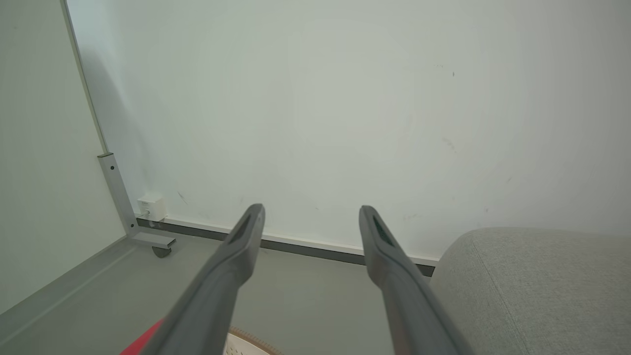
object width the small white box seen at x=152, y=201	95 millimetres.
